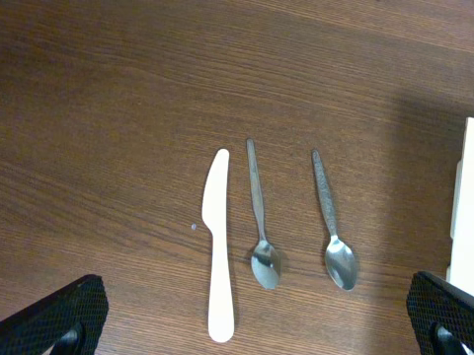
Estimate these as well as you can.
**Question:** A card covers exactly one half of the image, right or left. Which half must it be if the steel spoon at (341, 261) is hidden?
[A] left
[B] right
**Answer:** B

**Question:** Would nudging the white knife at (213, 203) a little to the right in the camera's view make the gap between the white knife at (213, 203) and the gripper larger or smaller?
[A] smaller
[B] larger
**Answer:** A

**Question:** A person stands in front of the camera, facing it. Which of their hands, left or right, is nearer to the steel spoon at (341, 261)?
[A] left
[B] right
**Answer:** A

